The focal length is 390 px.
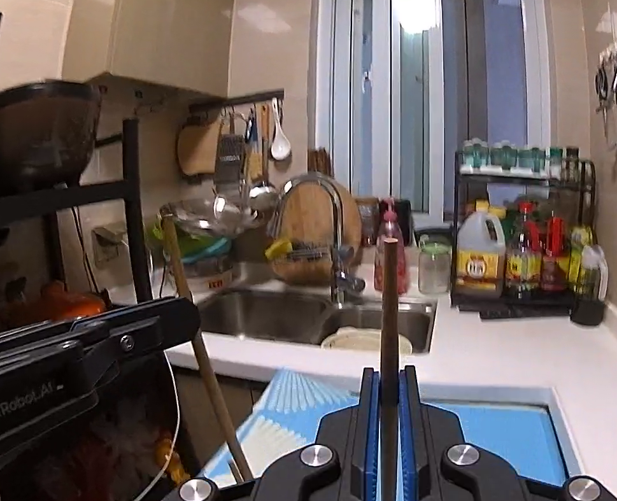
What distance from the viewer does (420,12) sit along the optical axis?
114.1cm

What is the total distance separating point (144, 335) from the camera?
0.13 meters

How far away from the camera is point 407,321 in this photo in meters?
1.03

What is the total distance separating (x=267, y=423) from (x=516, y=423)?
41.9cm

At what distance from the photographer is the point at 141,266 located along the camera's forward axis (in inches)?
30.81

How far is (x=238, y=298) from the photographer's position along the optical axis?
1.28 meters

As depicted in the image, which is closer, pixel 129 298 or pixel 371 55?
pixel 129 298

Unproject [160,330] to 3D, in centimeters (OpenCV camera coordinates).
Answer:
(-5.8, 2.9, 14.2)

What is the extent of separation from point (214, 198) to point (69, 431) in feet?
2.92

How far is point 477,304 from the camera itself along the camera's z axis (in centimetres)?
95.2

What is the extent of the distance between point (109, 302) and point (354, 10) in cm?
123.8

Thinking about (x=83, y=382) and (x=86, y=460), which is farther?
(x=86, y=460)

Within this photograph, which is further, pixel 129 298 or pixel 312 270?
pixel 312 270

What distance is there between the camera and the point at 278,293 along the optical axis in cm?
125.5

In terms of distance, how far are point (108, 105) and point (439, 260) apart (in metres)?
1.14

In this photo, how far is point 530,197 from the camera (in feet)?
3.21

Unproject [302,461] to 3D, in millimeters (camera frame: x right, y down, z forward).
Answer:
(-3, 44, 75)
